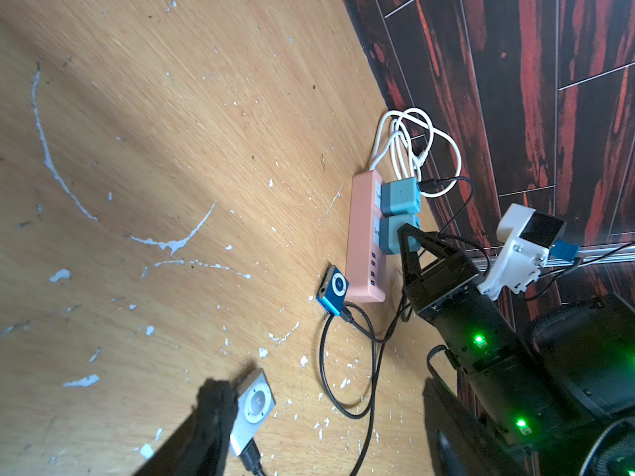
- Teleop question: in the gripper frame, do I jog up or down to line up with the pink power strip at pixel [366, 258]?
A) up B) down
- B)
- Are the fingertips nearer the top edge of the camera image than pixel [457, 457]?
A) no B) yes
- B)
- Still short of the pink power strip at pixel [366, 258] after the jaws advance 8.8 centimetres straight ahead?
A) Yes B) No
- A)
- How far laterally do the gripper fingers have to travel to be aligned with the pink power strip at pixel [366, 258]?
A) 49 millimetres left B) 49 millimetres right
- B)
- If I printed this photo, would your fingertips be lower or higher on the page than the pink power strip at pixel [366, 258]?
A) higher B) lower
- B)
